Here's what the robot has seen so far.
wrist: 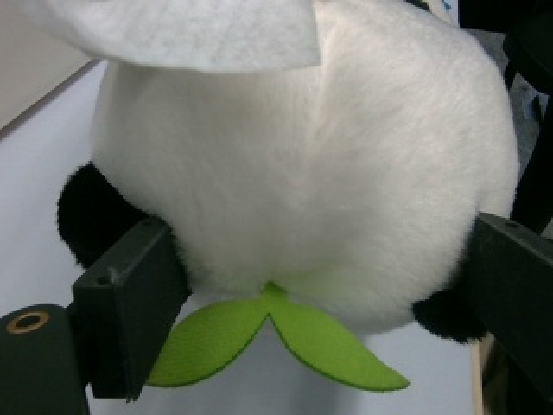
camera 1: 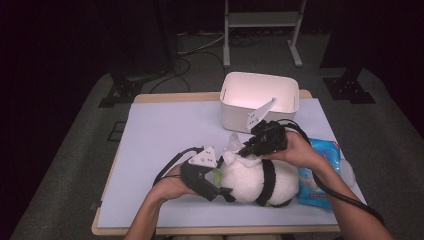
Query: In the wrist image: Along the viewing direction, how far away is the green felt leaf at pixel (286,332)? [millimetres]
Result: 82 millimetres
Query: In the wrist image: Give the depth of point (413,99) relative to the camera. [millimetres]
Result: 77 millimetres
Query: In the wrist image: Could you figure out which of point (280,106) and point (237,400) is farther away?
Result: Point (237,400)
